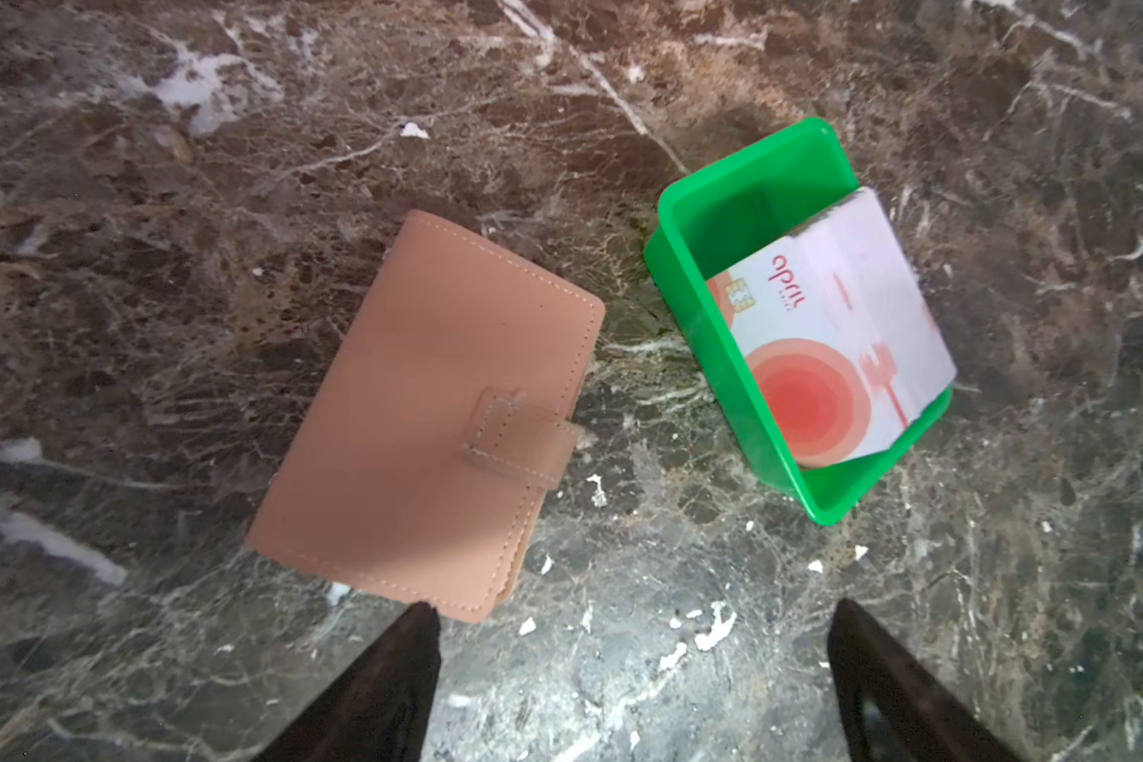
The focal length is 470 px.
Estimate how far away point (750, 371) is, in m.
0.170
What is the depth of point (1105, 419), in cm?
31.7
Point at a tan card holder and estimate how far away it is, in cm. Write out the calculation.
Pixel: (420, 418)
Endpoints: (326, 374), (558, 482)
Size in pixels = √((558 − 326)² + (482 − 374)²) = 256 px
Actual size ≈ 7.5 cm
Distance = focal length × actual size ÷ size in pixels = 470 × 7.5 ÷ 256 = 13.8 cm
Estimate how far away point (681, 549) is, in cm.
19.5
